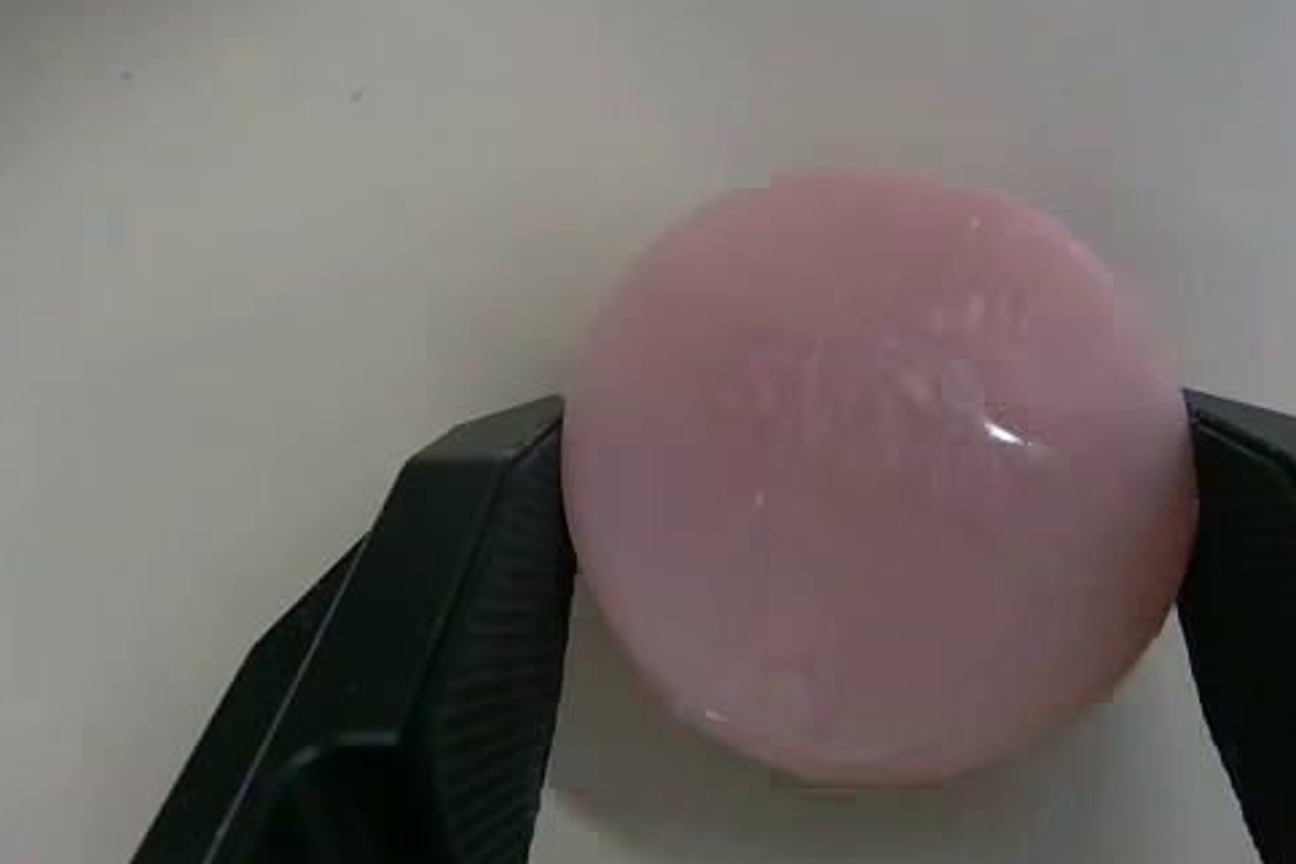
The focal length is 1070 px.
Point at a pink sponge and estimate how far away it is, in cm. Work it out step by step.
Location: (881, 470)
Edges: (718, 198), (1026, 739)
Apparent span = sqrt((1026 - 718)^2 + (739 - 198)^2) = 623 px
Real span: about 5.2 cm
Distance from the camera = focal length * real span / apparent span = 1070 * 5.2 / 623 = 8.9 cm
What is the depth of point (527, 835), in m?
0.08
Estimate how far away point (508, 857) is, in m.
0.07
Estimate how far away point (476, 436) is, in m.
0.09
